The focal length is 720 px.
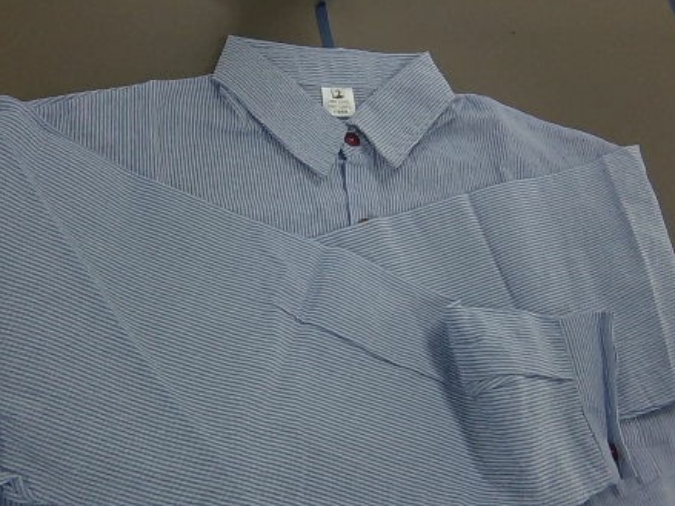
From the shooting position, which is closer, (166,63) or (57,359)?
(57,359)

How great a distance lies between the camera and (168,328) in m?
0.42

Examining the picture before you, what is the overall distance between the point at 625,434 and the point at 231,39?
0.40m

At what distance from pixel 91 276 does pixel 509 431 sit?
0.936 feet

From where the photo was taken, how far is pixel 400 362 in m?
0.47

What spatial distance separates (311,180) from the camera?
50.4 cm

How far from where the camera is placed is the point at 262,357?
43.7 centimetres

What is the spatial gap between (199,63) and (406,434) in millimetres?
294

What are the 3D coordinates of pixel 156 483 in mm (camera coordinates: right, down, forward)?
(-99, 127, 384)

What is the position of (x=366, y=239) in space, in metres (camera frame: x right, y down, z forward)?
(0.020, -0.010, 0.499)

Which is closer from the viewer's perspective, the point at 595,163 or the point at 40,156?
the point at 40,156

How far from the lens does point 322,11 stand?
57.4 centimetres

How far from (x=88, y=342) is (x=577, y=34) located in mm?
520

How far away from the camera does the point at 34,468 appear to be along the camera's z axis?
0.37 metres

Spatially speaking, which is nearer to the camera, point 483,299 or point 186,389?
point 186,389

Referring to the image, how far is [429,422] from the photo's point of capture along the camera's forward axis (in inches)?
18.21

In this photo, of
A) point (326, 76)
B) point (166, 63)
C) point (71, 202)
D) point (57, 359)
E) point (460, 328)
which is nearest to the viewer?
point (57, 359)

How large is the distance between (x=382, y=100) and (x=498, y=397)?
235 millimetres

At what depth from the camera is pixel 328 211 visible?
0.50m

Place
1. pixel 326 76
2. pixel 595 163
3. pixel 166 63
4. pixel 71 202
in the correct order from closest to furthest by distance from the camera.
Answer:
pixel 71 202 < pixel 166 63 < pixel 326 76 < pixel 595 163

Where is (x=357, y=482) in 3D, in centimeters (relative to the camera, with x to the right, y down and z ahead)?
(1.2, 13.7, 42.7)

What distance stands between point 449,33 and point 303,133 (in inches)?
7.33

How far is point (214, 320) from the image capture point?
436mm
